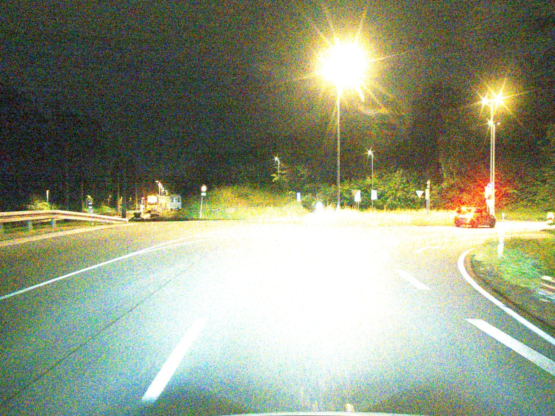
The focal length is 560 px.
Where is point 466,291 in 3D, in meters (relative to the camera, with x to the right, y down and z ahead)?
(3.51, 1.48, 10.25)

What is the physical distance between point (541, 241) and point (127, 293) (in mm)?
22802

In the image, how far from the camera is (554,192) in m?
14.5

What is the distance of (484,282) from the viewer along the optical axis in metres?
11.8

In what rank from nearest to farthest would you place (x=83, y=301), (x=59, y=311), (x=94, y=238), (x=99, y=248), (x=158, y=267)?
(x=59, y=311)
(x=83, y=301)
(x=158, y=267)
(x=99, y=248)
(x=94, y=238)

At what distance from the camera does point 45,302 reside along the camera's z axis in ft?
27.7

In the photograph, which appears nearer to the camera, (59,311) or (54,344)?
(54,344)

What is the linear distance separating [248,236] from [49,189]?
6374cm

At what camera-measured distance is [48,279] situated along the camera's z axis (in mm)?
10634

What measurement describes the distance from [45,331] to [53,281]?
4019 millimetres

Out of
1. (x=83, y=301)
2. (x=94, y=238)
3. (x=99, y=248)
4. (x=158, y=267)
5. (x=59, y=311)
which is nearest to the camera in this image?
(x=59, y=311)

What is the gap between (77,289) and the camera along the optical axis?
375 inches

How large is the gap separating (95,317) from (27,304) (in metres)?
1.50

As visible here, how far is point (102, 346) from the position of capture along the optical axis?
19.6ft

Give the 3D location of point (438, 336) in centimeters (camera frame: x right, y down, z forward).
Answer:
(193, 146, 662)

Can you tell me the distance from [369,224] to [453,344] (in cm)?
3350

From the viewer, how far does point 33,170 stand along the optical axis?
6809 cm

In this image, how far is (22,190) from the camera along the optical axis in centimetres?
6767

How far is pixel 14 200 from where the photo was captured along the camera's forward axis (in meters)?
70.7

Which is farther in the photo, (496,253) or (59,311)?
(496,253)

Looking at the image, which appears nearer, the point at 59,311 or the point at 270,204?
the point at 59,311

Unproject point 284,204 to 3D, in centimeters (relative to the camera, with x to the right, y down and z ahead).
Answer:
(76, -32, 5848)

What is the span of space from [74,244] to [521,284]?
13267 mm
